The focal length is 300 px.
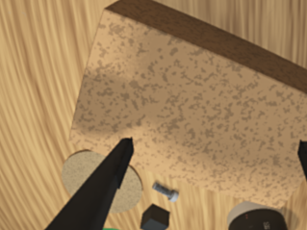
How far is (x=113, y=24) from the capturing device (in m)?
0.145

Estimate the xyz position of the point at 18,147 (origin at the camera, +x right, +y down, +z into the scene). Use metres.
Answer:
(-0.145, 0.035, 0.295)

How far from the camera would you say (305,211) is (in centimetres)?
29.4

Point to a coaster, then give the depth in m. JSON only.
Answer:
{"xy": [86, 165], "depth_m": 0.287}

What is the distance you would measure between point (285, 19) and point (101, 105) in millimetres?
146

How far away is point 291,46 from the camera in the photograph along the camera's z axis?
0.206 m

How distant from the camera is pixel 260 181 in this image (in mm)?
184

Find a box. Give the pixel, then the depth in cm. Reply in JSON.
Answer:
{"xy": [200, 103], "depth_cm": 16.1}

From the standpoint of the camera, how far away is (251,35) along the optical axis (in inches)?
8.15

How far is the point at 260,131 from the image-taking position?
0.165 meters

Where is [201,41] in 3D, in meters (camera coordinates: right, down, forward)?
(0.025, -0.040, 0.155)

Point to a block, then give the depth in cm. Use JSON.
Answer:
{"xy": [155, 220], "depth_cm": 29.1}

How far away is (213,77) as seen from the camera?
15.2 centimetres

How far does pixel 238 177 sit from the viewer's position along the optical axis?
7.26 inches
